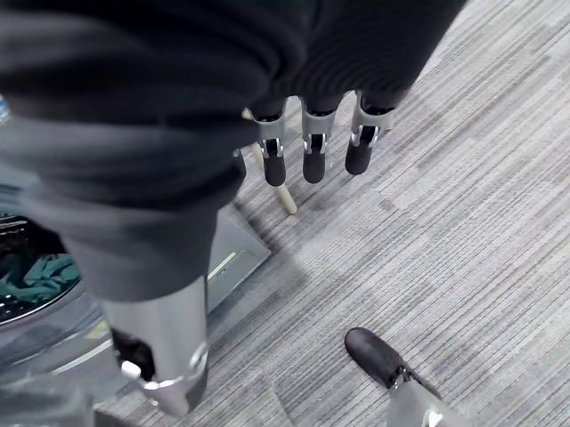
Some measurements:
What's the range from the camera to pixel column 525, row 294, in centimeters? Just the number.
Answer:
55.3
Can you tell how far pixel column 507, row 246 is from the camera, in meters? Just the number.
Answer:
0.592
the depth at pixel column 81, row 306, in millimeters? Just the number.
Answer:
485
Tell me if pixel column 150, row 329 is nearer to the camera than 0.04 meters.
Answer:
no
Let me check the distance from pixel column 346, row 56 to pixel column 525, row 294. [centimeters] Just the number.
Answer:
70.2
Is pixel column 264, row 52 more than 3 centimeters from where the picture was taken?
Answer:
yes
